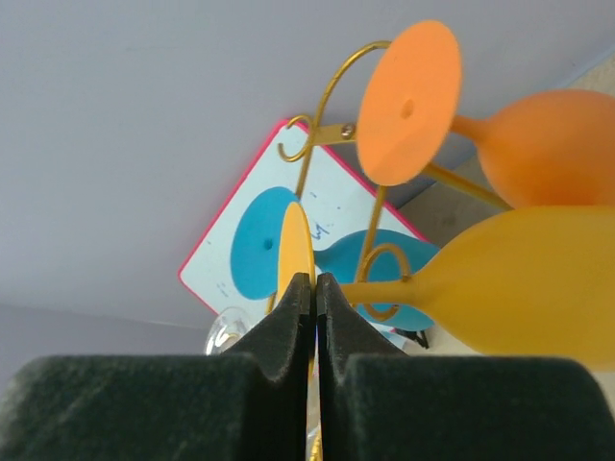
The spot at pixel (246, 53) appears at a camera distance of 41.4 cm.
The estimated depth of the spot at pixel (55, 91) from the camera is 42.7 cm.
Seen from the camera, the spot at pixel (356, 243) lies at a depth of 31.5 cm.
